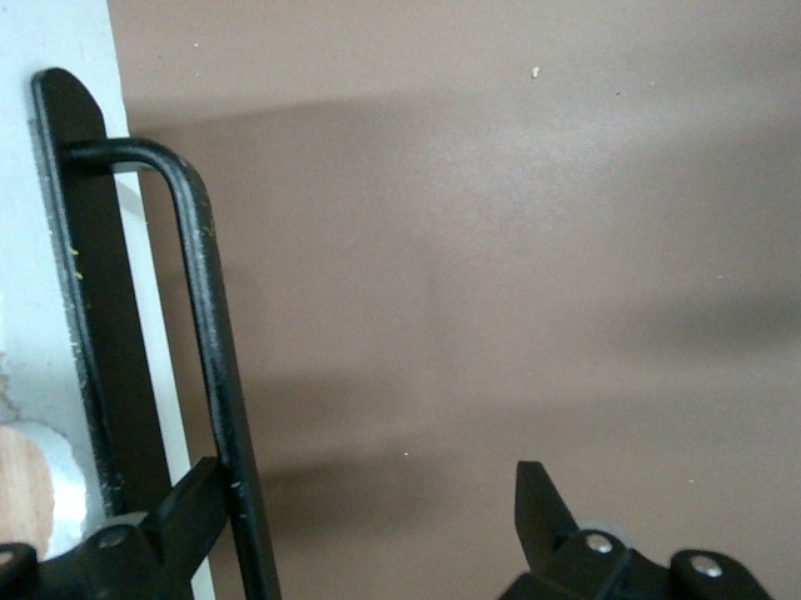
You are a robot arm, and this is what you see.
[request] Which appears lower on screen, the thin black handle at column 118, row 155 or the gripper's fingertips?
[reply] The gripper's fingertips
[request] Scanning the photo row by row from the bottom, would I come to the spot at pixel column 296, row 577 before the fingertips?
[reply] Yes
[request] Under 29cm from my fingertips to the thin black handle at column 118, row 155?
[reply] Yes
